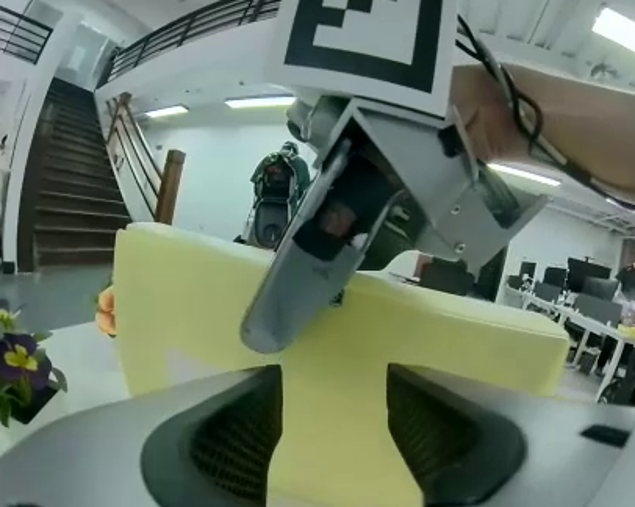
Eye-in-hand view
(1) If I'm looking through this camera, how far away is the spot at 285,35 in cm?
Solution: 8
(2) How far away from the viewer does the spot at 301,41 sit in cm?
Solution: 8
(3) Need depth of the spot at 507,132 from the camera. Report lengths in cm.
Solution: 11
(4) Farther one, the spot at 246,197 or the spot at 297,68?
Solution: spot at 246,197
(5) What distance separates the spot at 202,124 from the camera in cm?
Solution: 368
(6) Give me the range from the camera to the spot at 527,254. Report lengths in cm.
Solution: 333
